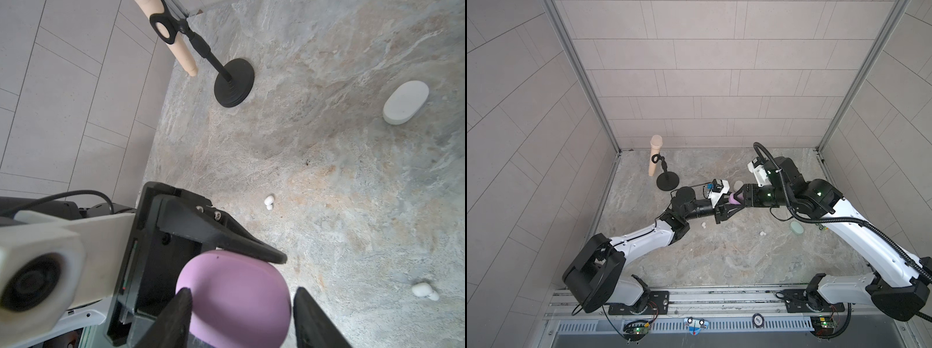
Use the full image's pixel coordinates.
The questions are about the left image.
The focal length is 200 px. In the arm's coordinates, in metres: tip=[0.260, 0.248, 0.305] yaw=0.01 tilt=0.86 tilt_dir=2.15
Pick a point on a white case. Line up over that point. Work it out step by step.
White case: pixel (406, 102)
Going straight down, the gripper lands at: (240, 296)
Gap right in the image ≈ 0.128 m
Gap up in the image ≈ 0.210 m
Image right, in the arm's axes = (cos(yaw), sin(yaw)) = (cos(0.01), sin(0.01)) = (1.000, 0.010)
Image up, in the arm's axes = (-sin(yaw), cos(yaw)) = (-0.010, 1.000)
Move = gap right · image right + gap up · image up = 0.128 · (1.000, 0.010) + 0.210 · (-0.010, 1.000) = (0.126, 0.211) m
Goal = tip + move = (0.260, 0.248) + (0.126, 0.211) = (0.386, 0.459) m
Length of the move = √(0.126² + 0.211²) = 0.246 m
Lined up before moving (within 0.02 m)? 0.246 ≥ 0.02, so no
